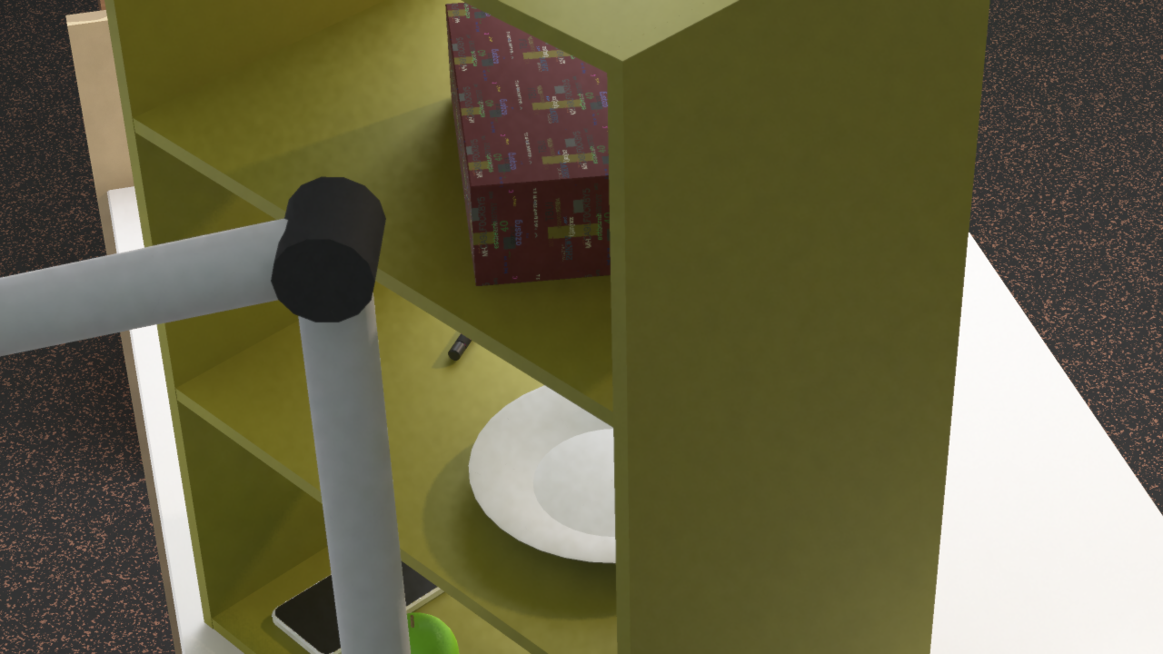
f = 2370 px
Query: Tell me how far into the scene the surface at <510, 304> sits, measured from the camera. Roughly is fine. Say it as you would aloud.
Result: four feet
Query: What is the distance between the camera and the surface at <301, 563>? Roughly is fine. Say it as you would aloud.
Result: six feet
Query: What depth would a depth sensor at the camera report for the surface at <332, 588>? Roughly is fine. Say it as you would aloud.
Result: six feet
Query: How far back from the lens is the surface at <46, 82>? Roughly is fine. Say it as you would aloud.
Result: thirteen feet
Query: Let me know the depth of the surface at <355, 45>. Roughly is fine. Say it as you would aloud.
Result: five feet
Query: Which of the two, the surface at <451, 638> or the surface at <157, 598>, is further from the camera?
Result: the surface at <157, 598>
